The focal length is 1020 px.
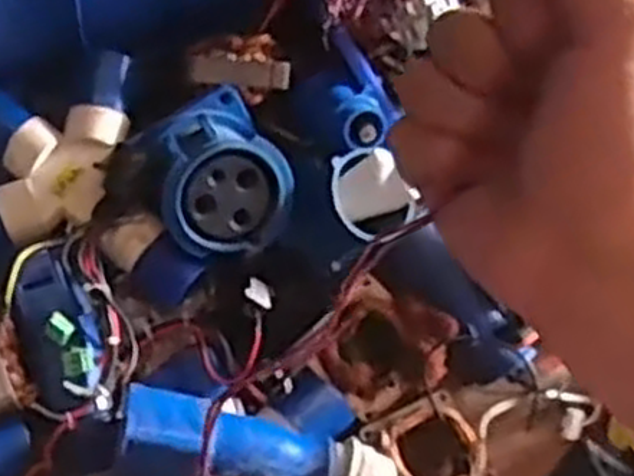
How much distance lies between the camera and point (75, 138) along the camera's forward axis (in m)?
0.77

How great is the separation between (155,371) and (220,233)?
0.416 ft

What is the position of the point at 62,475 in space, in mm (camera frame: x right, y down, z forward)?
(-176, 166, 694)

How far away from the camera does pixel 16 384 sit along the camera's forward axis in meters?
0.70

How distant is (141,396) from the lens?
0.67 meters

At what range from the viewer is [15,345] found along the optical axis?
711 millimetres

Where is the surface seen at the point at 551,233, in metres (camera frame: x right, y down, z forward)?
(0.066, -0.001, 0.313)

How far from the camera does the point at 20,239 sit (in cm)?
75.4

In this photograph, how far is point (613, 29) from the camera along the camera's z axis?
313 millimetres

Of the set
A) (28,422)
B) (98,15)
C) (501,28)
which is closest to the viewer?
(501,28)

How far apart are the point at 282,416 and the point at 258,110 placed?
0.24 meters

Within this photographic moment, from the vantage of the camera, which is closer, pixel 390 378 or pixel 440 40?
pixel 440 40

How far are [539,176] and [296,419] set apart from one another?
18.34 inches

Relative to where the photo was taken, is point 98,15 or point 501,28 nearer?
point 501,28

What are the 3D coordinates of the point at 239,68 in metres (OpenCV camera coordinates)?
(-0.061, -0.132, 0.796)

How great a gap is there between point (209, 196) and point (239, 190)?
23 mm

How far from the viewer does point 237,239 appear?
0.74 meters

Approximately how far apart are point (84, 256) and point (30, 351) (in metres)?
0.08

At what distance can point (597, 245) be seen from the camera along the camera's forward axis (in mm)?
307

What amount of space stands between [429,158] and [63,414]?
43.6 cm

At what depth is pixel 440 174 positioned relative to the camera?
13.96 inches

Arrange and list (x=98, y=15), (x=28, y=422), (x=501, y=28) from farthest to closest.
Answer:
(x=98, y=15), (x=28, y=422), (x=501, y=28)

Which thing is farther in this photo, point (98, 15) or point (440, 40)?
point (98, 15)
